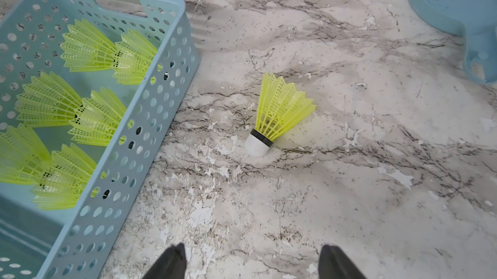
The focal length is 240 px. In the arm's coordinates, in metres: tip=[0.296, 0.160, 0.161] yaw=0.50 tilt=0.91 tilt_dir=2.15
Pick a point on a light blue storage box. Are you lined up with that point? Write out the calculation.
Light blue storage box: at (65, 256)
Where the gripper would land if lowered straight down: (262, 254)
Gap right in the picture: about -0.145 m
Gap up in the picture: about -0.001 m
Picture right, in the arm's axes = (cos(yaw), sin(yaw)) = (cos(0.50), sin(0.50)) = (0.878, 0.479)
Picture up, in the arm's axes = (-sin(yaw), cos(yaw)) = (-0.479, 0.878)
Move = gap right * picture right + gap up * picture up = -0.145 * (0.878, 0.479) + (-0.001) * (-0.479, 0.878) = (-0.127, -0.070) m
Goal = tip + move = (0.296, 0.160) + (-0.127, -0.070) = (0.169, 0.090) m
Length of the move = sqrt((-0.127)^2 + (-0.070)^2) = 0.145 m
Lined up (within 0.02 m)? 0.145 >= 0.02, so no
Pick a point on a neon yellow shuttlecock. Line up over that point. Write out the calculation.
Neon yellow shuttlecock: at (48, 103)
Where the gripper would land if lowered straight down: (262, 254)
Gap right in the picture: about -0.232 m
Gap up in the picture: about 0.139 m
Picture right, in the arm's axes = (cos(yaw), sin(yaw)) = (cos(0.50), sin(0.50)) = (0.878, 0.479)
Picture up, in the arm's axes = (-sin(yaw), cos(yaw)) = (-0.479, 0.878)
Move = gap right * picture right + gap up * picture up = -0.232 * (0.878, 0.479) + 0.139 * (-0.479, 0.878) = (-0.270, 0.011) m
Goal = tip + move = (0.296, 0.160) + (-0.270, 0.011) = (0.026, 0.171) m
Length of the move = sqrt((-0.270)^2 + 0.011^2) = 0.270 m
Lined up to begin with (within 0.02 m)? 0.270 >= 0.02, so no
